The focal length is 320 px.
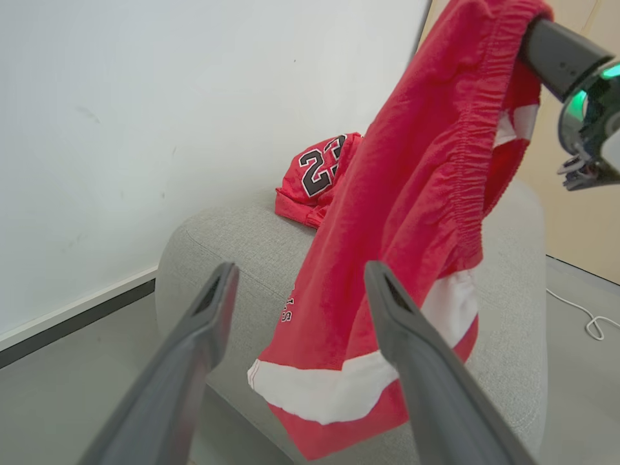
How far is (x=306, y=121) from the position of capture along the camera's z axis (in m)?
1.03

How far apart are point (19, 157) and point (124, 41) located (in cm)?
24.6

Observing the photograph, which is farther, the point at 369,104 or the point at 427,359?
the point at 369,104

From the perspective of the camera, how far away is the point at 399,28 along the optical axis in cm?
128.8

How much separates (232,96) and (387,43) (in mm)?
841

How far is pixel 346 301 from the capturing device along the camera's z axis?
0.22m

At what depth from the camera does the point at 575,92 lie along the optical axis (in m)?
0.15

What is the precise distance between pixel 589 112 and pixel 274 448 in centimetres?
59.7

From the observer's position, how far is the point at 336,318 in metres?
0.22

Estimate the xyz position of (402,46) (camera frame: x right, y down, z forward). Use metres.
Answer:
(0.394, -0.800, 1.390)

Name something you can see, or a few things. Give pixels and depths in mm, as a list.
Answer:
- beige panel [604,219]: 1261 mm

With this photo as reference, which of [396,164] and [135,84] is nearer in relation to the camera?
[396,164]

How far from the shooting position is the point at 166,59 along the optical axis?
563mm

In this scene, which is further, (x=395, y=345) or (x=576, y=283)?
(x=576, y=283)

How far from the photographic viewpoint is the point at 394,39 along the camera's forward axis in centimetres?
129.8

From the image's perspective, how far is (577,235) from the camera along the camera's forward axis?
1.33 meters

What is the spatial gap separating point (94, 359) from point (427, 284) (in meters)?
0.68

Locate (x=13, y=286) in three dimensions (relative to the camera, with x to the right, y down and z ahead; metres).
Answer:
(-0.506, 0.091, 0.489)
